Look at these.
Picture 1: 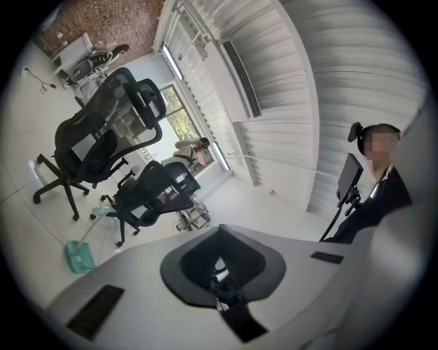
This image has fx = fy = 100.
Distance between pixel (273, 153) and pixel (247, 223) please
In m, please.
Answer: Taking depth into account, pixel (273, 153) and pixel (247, 223) are 2.87 m apart.
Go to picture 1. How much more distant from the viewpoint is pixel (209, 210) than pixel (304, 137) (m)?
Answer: Relative to the camera, pixel (209, 210) is deeper than pixel (304, 137) by 3.15 m.
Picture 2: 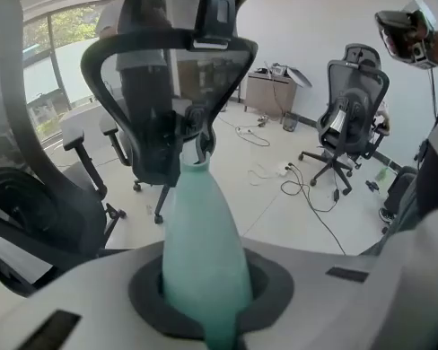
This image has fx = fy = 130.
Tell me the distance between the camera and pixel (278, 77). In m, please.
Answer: Measured from the camera, pixel (278, 77) is 2.41 m away.
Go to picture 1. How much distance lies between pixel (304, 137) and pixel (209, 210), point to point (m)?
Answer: Between pixel (304, 137) and pixel (209, 210), the distance is 4.94 m.
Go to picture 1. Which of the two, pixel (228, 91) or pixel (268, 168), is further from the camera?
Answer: Looking at pixel (228, 91) and pixel (268, 168), the one further back is pixel (268, 168).
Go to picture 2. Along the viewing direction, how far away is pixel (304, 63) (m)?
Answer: From where the picture was taken, pixel (304, 63) is about 2.36 m away.
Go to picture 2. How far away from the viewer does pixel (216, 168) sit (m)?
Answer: Judging by eye, pixel (216, 168) is 1.81 m from the camera.
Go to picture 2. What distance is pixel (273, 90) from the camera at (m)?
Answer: The distance from the camera to pixel (273, 90) is 2.67 m.
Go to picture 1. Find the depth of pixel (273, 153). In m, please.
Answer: Pixel (273, 153) lies at roughly 3.17 m from the camera.
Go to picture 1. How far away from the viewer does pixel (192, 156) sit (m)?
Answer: Pixel (192, 156) sits 2.07 m from the camera.
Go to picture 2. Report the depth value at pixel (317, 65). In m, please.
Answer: The camera is separated from pixel (317, 65) by 2.19 m.
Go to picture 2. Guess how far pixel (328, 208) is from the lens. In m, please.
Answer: Measured from the camera, pixel (328, 208) is 1.37 m away.
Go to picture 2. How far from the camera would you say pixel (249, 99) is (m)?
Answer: Pixel (249, 99) has a depth from the camera of 3.20 m.
